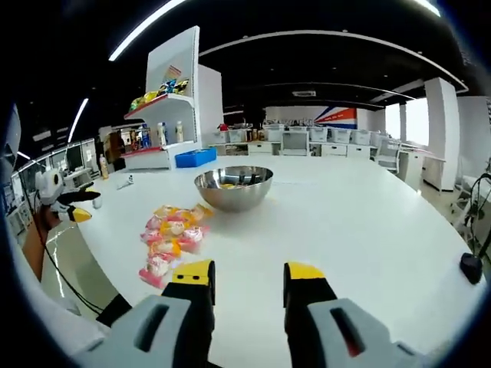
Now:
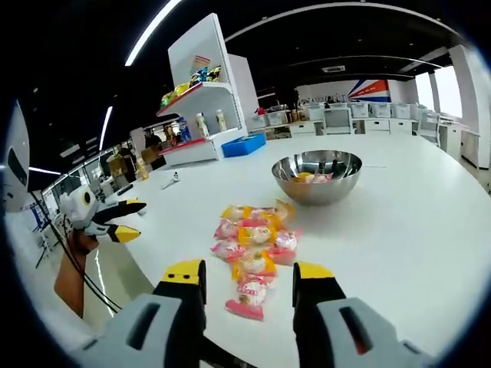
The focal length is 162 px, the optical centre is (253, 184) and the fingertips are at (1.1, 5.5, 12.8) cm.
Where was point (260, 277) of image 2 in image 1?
[164, 254]
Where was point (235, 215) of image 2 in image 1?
[164, 212]
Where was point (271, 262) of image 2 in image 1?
[178, 248]
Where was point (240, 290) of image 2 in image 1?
[148, 261]
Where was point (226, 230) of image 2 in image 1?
[154, 223]
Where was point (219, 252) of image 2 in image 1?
[145, 238]
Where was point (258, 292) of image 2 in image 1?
[160, 264]
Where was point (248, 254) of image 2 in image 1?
[163, 239]
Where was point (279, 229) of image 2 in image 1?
[192, 225]
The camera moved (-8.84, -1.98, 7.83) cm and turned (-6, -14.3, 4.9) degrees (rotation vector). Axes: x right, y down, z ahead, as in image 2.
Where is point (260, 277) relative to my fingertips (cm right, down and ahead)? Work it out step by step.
In image 1: (164, 254)
Lens distortion: too large to triangulate
Estimated depth: about 18.7 cm
Right of the camera: about 1.0 cm
Down from the camera: about 12.2 cm
From the fingertips = (right, down, depth) - fingertips = (1.0, 12.2, 18.7) - (1.1, 5.5, 12.8) = (-0.1, 6.7, 5.9) cm
If I closed now, would that point be between the fingertips? no
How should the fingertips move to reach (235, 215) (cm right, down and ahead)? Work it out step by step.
In image 1: (164, 212)
Lens distortion: too large to triangulate
Estimated depth: about 35.5 cm
Right of the camera = (x - centre x) * depth / focal length = (235 - 253) * 35.5 / 162 = -3.9 cm
Down from the camera = (y - centre y) * depth / focal length = (215 - 184) * 35.5 / 162 = 6.8 cm
From the fingertips = (right, down, depth) - fingertips = (-3.9, 6.8, 35.5) - (1.1, 5.5, 12.8) = (-5.0, 1.3, 22.7) cm
If I closed now, would that point be between the fingertips? no
